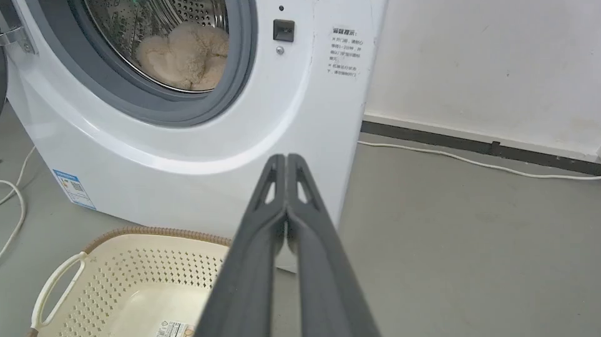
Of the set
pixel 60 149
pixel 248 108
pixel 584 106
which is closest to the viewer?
pixel 248 108

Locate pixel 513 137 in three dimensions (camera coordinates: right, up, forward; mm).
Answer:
(585, 87, 867)

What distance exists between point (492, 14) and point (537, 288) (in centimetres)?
59.1

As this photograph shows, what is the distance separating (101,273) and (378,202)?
608 millimetres

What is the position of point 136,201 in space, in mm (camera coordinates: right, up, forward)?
(-325, -66, 588)

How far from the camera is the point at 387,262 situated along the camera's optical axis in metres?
0.669

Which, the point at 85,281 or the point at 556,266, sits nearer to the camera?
the point at 85,281

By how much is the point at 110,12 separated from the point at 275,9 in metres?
0.371

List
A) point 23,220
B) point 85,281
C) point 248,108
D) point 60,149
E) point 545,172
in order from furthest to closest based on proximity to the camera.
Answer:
point 545,172 > point 23,220 > point 60,149 > point 85,281 > point 248,108

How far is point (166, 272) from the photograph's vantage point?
564 mm

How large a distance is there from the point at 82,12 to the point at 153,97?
0.560 feet

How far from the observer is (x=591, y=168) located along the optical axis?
0.861 metres

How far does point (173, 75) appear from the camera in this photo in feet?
1.783

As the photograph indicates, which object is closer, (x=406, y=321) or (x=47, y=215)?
(x=406, y=321)

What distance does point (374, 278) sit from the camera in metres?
0.643

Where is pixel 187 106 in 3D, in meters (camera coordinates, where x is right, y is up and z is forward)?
(-0.167, 0.092, 0.433)

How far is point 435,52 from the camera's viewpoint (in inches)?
30.37

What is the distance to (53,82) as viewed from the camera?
17.93 inches

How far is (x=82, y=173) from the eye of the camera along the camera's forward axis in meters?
0.578

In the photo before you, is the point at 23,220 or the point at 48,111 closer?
the point at 48,111

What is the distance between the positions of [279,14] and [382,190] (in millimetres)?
603

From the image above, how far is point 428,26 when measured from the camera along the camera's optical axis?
73.5 cm

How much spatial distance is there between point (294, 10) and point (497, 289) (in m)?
0.655
